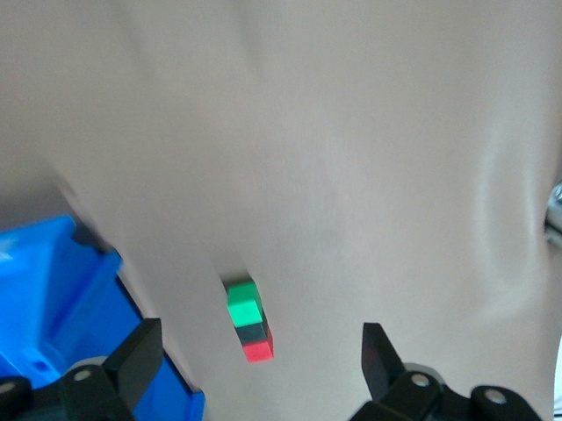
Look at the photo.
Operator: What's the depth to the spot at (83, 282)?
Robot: Around 30.6 cm
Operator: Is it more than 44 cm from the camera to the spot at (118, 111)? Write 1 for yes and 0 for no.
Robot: 0
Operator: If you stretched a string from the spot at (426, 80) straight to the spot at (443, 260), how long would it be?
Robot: Around 19.9 cm
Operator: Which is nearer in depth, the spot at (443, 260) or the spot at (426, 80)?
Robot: The spot at (426, 80)
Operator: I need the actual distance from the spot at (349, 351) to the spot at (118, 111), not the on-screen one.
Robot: Around 38.4 cm
